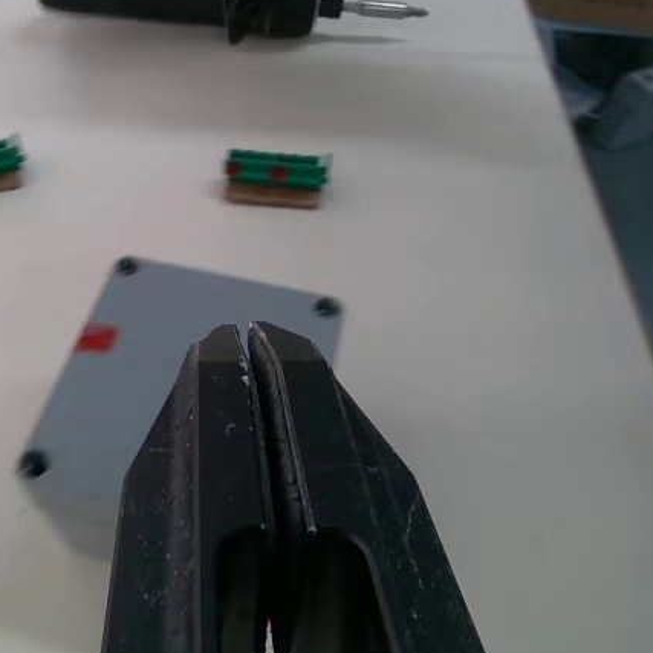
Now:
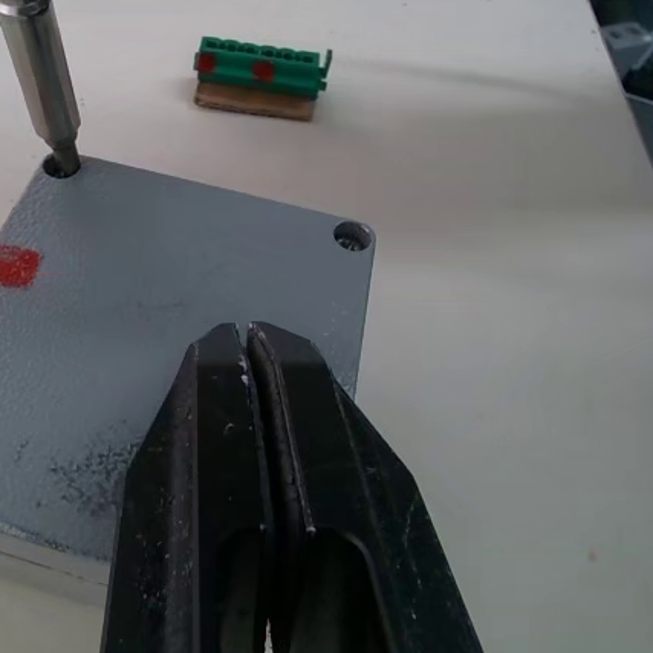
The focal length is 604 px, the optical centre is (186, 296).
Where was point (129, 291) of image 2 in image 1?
[175, 351]
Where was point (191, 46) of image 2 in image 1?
[221, 156]
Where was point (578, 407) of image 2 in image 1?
[529, 428]
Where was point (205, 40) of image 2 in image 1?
[231, 152]
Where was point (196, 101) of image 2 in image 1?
[227, 198]
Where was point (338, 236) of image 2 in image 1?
[320, 307]
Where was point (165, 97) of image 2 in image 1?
[203, 195]
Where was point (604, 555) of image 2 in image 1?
[544, 541]
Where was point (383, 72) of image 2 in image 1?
[376, 164]
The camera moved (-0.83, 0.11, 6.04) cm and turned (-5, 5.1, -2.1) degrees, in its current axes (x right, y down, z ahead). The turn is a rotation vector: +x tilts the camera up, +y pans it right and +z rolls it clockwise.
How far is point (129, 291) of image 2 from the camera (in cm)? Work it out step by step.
Same point in image 1: (175, 351)
Lens distortion: small
With the camera's turn undone = (175, 351) rotated by (5, -5.1, 2.1) degrees = (120, 297)
Disparity in x = 120 - 129 = -9 px, too small to triangulate
Estimated depth: about 11.0 cm
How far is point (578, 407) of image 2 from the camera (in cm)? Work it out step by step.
Same point in image 1: (529, 428)
Lens distortion: too large to triangulate
Estimated depth: about 16.7 cm
